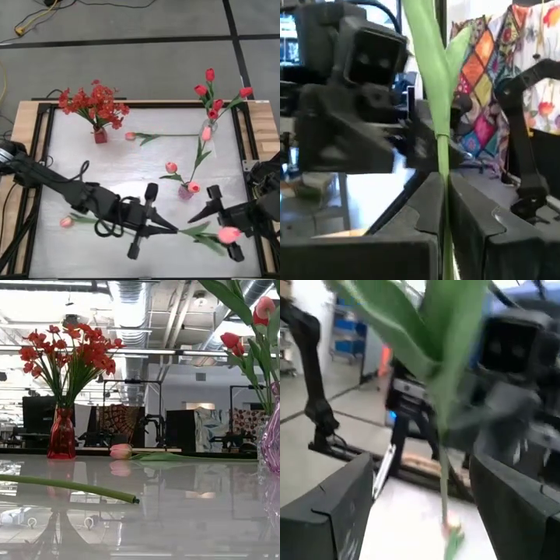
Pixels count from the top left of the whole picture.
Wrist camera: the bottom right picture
Is pixel (342, 474) more in the foreground than pixel (384, 496)? (yes/no)
Answer: yes
Can you tell me which is farther away, pixel (317, 473) or pixel (539, 330)?
Answer: pixel (317, 473)
More than 5 meters between the camera and pixel (366, 442)? (yes/no)
Answer: no
Checking: how far is pixel (539, 330) from pixel (360, 525), in metres? Just the number.
Answer: 0.184
Pixel (342, 474) is how far from pixel (384, 496), in metres? Just the number.
Answer: 0.610
